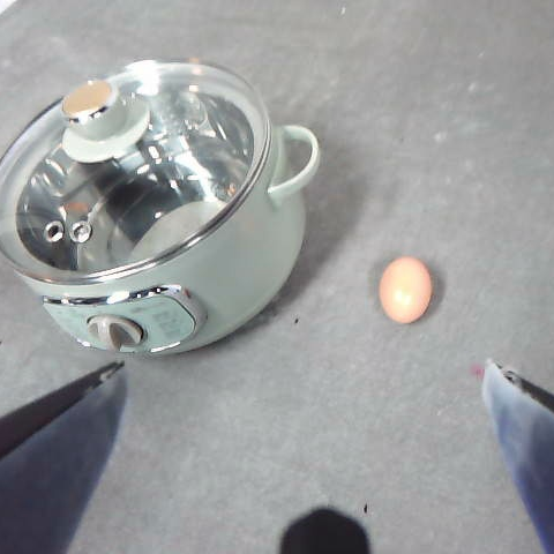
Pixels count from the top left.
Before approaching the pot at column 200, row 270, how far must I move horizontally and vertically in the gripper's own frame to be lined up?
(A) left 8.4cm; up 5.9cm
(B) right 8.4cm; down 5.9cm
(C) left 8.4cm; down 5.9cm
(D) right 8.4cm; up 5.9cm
C
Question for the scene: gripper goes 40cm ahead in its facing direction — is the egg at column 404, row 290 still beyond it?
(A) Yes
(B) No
B
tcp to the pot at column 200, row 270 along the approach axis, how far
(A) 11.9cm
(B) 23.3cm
B
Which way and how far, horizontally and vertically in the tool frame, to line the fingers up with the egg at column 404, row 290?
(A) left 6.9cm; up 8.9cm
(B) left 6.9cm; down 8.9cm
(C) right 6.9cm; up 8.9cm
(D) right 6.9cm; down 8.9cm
D
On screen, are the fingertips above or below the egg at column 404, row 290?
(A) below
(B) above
A
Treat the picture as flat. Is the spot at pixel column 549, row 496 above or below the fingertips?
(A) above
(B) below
B
